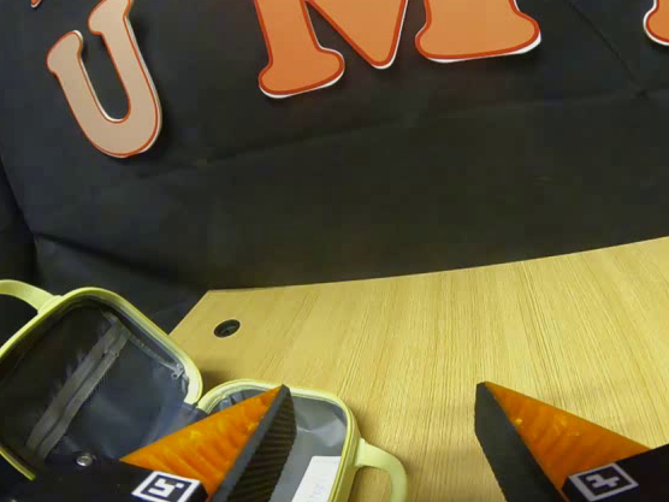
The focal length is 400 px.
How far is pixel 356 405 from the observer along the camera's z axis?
45.5cm

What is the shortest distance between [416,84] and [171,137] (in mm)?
380

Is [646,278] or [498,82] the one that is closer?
[498,82]

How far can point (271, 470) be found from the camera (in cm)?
11.5

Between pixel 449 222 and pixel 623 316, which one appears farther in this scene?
pixel 449 222

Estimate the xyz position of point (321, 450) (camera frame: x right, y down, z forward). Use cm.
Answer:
(-2.0, 24.8, 37.2)

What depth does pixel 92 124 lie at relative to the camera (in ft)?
1.814

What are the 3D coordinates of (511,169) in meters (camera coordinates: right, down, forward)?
(0.240, -0.125, 0.474)

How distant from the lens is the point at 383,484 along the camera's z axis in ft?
1.098

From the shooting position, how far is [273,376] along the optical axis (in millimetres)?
544

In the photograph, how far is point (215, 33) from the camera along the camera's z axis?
0.422 metres

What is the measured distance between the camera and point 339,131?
48.8 centimetres

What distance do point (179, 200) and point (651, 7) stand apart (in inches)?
31.09

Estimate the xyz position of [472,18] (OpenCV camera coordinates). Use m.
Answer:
(0.151, -0.301, 0.346)

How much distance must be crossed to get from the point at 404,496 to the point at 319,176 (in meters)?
0.476

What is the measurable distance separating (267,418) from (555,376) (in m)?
0.400

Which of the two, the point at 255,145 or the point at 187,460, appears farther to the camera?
the point at 255,145

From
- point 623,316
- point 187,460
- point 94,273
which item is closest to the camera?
point 187,460

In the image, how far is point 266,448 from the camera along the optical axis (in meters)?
0.115

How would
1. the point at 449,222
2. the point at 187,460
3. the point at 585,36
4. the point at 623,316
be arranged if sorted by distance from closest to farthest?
the point at 187,460, the point at 585,36, the point at 623,316, the point at 449,222

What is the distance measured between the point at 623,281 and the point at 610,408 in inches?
10.07

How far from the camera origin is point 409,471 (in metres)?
0.346

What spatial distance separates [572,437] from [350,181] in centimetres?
48.7
